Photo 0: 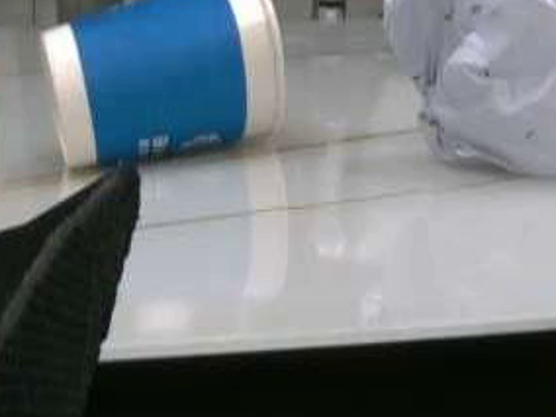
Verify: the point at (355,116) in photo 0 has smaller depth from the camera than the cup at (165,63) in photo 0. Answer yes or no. no
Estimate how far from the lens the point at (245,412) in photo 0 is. 21.6 centimetres
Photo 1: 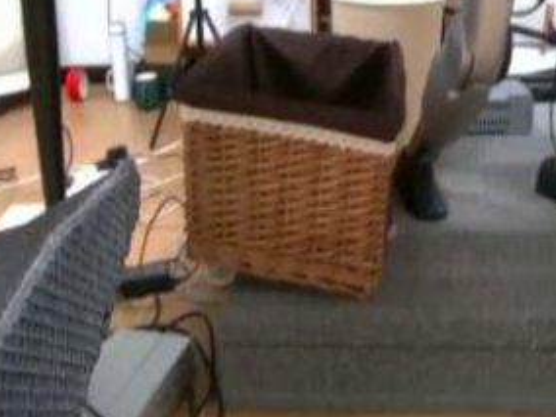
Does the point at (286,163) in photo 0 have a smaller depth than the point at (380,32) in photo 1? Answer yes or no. yes
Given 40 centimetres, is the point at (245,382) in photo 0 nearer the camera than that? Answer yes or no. yes
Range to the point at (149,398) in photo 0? 21.4 centimetres
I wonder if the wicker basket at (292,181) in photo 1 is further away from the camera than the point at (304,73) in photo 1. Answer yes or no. no
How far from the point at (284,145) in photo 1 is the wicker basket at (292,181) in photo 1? 4.0 centimetres
